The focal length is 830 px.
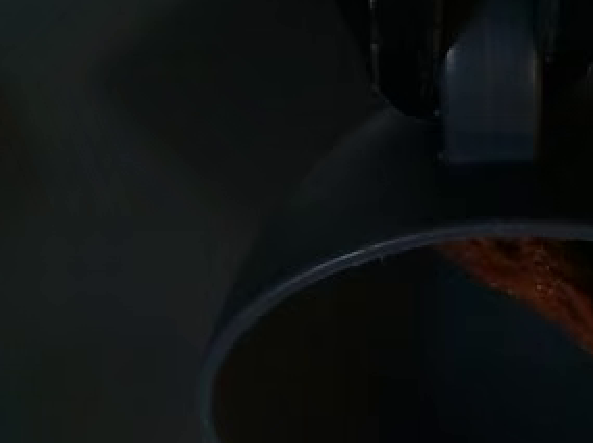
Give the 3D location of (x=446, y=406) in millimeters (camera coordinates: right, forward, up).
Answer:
(30, 165, -37)

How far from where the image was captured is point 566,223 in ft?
0.252

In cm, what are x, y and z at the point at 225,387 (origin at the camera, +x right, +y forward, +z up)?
(-1.0, 11.6, -2.3)

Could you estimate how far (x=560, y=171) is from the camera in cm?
8.3

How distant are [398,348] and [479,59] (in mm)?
95

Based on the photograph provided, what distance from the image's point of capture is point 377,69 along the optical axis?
0.279 ft

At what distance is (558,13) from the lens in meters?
0.073

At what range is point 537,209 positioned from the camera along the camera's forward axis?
3.09 inches

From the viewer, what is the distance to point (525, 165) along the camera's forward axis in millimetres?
84

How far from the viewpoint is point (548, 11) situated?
7.4 centimetres

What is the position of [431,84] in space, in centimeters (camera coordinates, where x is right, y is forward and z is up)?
(1.4, 8.5, 1.4)

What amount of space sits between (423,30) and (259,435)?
0.252 ft

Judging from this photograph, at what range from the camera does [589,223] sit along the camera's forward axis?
7.7cm

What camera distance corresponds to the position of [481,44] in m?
0.079
